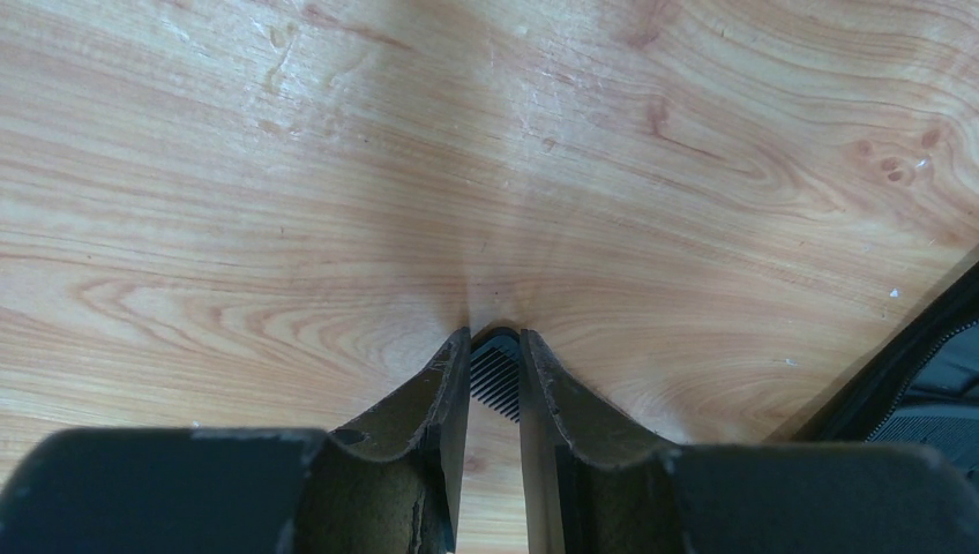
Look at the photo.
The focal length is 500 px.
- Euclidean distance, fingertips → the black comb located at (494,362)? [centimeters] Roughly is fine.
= 1
